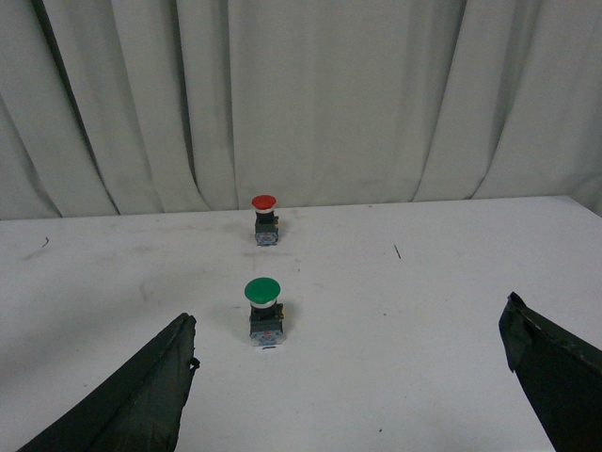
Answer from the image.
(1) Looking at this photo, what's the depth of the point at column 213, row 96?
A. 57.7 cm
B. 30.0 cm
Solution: A
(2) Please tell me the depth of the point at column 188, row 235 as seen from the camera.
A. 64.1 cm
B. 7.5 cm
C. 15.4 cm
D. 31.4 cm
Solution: A
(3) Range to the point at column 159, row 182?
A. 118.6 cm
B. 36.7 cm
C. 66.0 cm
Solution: C
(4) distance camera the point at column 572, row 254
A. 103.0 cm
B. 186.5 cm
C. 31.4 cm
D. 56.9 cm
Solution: D
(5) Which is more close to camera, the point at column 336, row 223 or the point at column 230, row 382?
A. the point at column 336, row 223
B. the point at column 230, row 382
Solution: B
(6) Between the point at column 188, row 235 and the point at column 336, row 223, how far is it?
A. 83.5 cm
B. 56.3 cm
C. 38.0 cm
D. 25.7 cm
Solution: D
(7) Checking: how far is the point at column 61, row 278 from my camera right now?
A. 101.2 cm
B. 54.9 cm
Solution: B
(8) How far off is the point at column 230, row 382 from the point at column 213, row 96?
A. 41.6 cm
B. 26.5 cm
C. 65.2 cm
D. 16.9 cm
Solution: A
